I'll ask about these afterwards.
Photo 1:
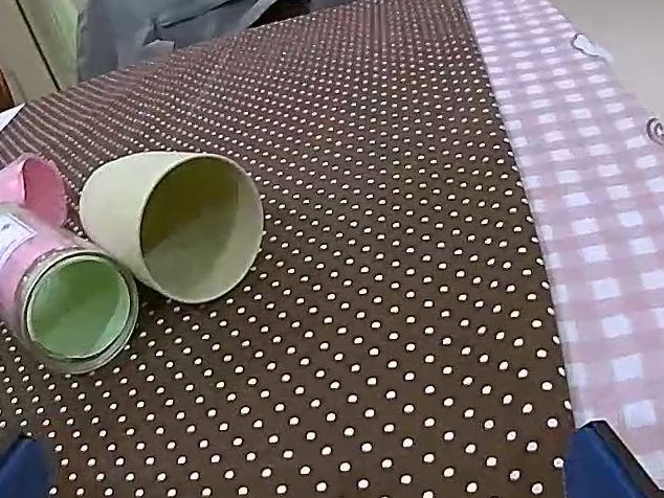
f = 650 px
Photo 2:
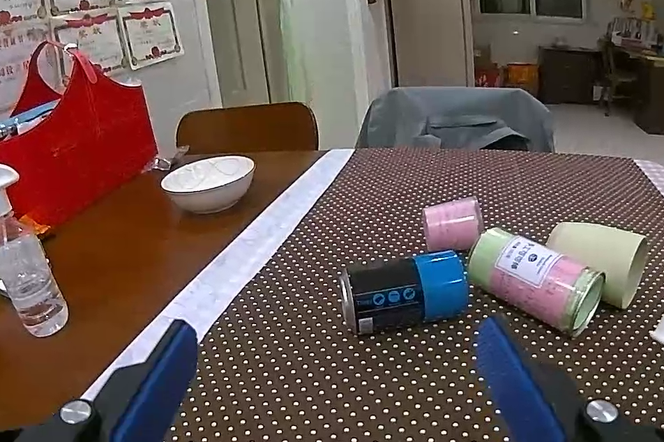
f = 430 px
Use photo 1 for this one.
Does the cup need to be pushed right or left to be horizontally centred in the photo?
right
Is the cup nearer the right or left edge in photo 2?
right
